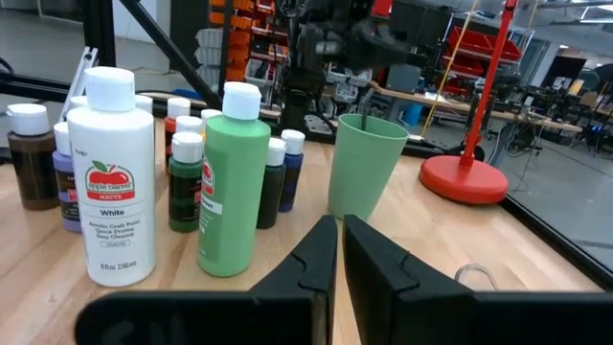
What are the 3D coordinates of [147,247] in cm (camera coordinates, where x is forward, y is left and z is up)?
(24.4, 12.7, -5.8)

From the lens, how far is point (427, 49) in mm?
4376

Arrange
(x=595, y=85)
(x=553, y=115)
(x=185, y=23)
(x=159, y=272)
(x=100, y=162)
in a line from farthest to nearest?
(x=595, y=85), (x=185, y=23), (x=553, y=115), (x=159, y=272), (x=100, y=162)

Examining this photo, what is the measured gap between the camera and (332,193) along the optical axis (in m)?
0.400

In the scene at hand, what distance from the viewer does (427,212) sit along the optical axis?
1.519ft

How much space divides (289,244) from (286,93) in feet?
1.170

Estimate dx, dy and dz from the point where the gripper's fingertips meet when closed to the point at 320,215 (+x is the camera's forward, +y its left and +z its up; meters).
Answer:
(0.290, -0.006, -0.033)

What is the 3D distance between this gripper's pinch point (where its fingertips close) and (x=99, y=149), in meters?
0.165

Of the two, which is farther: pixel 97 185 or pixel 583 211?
pixel 583 211

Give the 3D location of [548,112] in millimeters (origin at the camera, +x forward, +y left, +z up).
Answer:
(2535, -1987, 512)

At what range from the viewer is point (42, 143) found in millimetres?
278

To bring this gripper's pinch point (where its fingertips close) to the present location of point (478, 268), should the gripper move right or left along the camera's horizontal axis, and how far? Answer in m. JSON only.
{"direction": "right", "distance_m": 0.190}

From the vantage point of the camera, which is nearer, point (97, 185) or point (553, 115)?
point (97, 185)

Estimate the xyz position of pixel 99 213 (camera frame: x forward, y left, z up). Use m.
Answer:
(0.210, 0.142, -0.026)

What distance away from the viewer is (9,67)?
1.902ft

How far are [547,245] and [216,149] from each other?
0.480 m

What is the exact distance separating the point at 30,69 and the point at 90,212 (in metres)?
3.888

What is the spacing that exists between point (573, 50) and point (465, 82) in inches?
141.68

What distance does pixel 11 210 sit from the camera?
0.968 ft

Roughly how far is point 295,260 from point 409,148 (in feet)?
2.137

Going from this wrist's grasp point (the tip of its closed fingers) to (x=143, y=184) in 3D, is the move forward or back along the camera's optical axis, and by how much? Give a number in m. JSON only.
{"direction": "forward", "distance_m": 0.108}

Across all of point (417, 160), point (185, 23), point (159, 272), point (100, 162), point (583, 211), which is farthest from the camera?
point (185, 23)

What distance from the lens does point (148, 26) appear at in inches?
20.44

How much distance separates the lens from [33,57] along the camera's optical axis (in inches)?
128.92

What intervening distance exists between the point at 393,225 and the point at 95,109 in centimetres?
34.6

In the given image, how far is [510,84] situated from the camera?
2.739m
